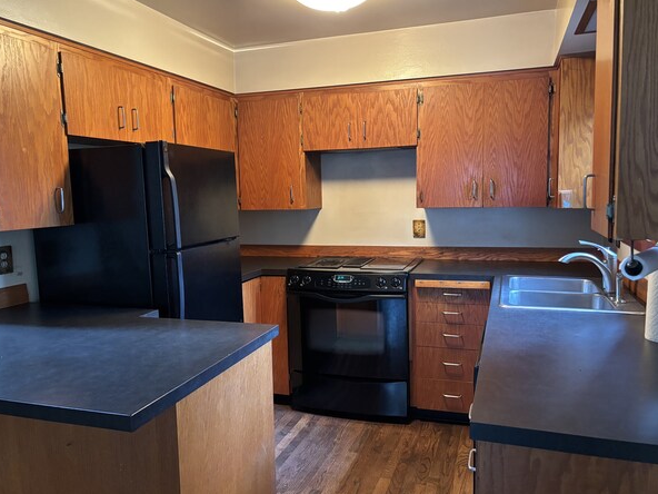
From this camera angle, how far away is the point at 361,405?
2913 mm

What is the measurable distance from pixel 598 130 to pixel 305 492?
1.88 metres

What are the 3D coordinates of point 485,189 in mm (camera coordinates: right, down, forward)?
(914, -335, 2919)

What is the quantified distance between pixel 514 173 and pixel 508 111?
347mm

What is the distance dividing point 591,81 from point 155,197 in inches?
87.1

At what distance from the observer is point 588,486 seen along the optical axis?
1.02 meters

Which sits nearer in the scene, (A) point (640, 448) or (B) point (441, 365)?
(A) point (640, 448)

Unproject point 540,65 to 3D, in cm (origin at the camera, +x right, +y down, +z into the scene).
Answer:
(118, -101, 278)

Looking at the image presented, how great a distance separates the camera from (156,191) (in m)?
2.05

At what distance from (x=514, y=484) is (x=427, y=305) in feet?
5.81

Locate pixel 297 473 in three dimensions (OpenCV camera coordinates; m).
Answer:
(-0.15, 1.08, 2.38)

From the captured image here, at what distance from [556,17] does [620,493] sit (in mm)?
2512

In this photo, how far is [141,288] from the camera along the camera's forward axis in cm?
210

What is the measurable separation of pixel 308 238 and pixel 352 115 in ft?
3.20

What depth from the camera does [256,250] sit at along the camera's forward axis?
378 centimetres

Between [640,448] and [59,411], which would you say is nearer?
[640,448]

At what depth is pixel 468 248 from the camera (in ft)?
10.7

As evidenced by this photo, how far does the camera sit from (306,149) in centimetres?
324

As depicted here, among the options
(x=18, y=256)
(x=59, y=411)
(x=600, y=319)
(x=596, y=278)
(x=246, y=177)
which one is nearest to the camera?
(x=59, y=411)

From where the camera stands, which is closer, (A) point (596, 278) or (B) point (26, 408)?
(B) point (26, 408)

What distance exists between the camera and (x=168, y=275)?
6.85 ft

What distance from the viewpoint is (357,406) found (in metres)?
2.92

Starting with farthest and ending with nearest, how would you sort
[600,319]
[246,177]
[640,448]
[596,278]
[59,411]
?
[246,177] → [596,278] → [600,319] → [59,411] → [640,448]
